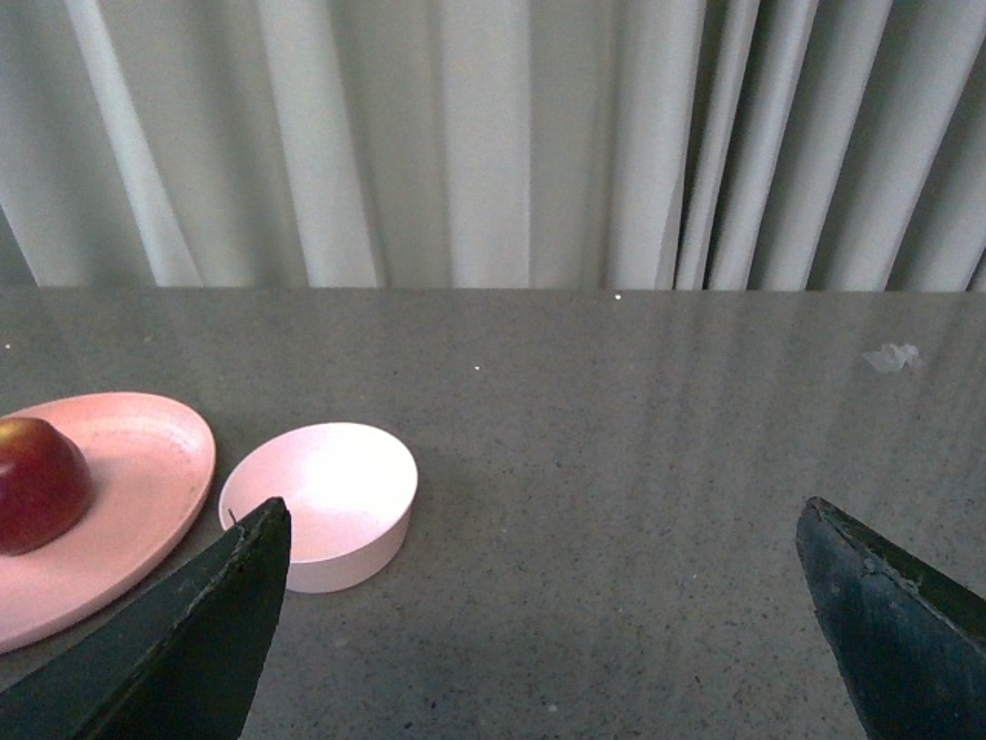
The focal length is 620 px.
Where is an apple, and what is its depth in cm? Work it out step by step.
Pixel: (46, 478)
Endpoints: (46, 421), (46, 541)
Size in pixels = 541 − 421 = 120 px
Physical size ≈ 7.7 cm
Distance from the camera = focal length × physical size / size in pixels = 620 × 7.7 / 120 = 39.8 cm
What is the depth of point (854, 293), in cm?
73.4
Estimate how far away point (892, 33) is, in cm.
56.0
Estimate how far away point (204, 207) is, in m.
0.693
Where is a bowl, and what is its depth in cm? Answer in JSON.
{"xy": [344, 478], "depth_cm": 43.8}
